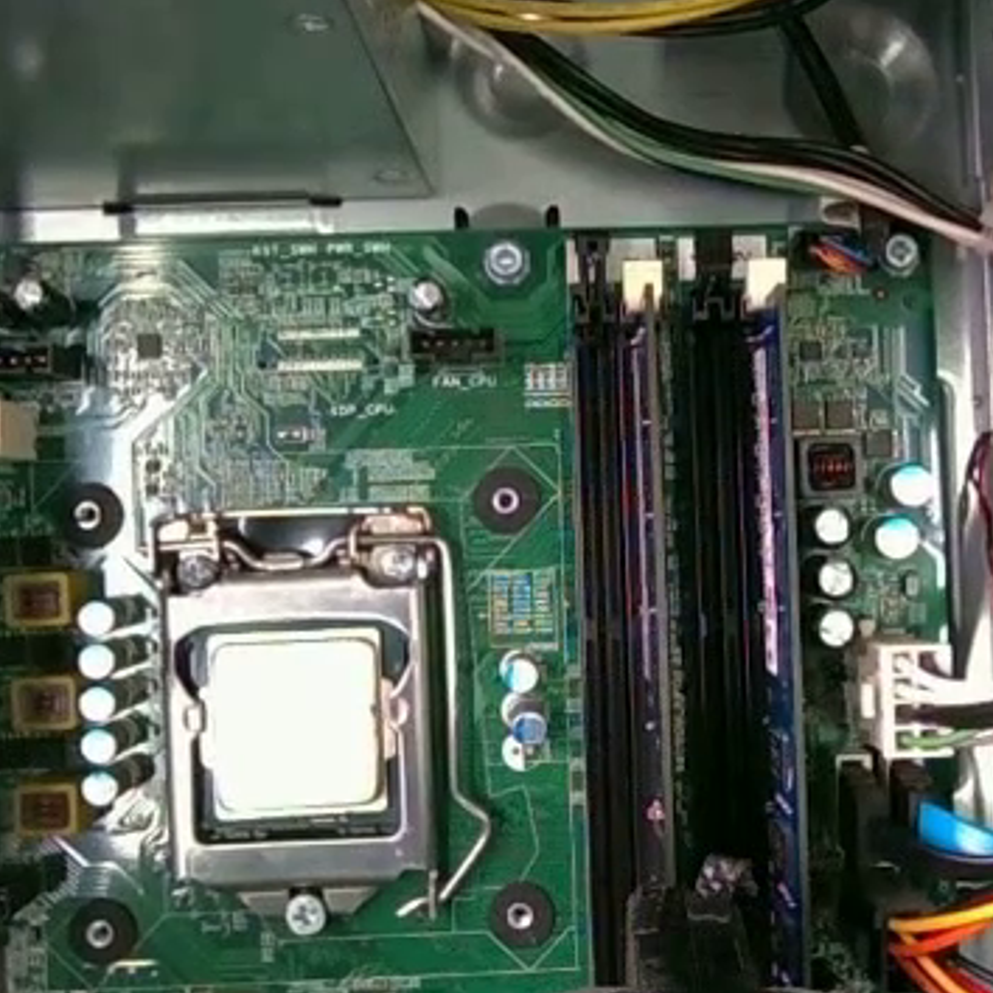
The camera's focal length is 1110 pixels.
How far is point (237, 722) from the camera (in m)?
0.194
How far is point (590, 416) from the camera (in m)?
0.200
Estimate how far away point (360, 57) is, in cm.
14.8
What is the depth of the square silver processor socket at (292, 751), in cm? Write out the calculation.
Physical size: about 3.3 cm
Edge pixels: (289, 632), (295, 817)
Size in the image = sqrt((295 - 289)^2 + (817 - 632)^2) = 185 px
Distance = focal length * physical size / size in the image = 1110 * 3.3 / 185 = 19.8 cm
